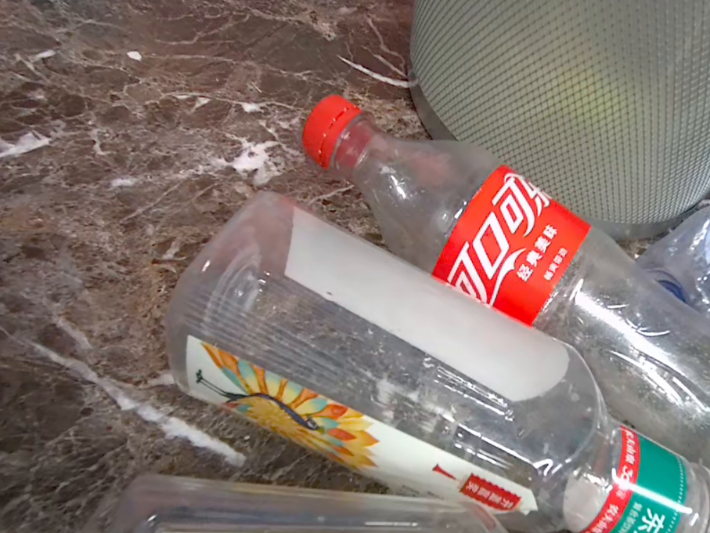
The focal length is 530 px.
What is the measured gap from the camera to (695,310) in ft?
0.696

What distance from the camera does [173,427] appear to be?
21.2cm

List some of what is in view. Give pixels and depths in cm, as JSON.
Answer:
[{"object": "bin", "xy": [637, 26], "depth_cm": 19.7}, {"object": "plastic bottles", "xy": [409, 351], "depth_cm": 16.4}, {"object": "red label", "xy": [514, 245], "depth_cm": 19.9}]

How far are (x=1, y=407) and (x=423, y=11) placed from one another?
0.787 ft

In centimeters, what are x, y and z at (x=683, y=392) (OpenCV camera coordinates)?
(12.7, 4.5, 17.9)

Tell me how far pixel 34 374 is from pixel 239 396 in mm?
88

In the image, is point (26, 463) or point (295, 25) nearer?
point (26, 463)

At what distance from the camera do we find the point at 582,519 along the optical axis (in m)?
0.160

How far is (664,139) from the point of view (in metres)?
0.224

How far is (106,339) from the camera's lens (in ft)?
0.752

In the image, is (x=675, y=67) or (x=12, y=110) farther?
(x=12, y=110)

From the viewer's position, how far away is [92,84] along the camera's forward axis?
0.998 feet

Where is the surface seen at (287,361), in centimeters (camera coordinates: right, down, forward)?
(-1.8, 2.6, 16.2)

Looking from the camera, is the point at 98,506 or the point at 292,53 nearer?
the point at 98,506

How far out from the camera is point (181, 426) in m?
0.212

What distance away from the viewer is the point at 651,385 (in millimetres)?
185

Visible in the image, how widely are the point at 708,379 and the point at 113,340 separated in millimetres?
230

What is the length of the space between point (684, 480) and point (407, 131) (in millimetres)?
227
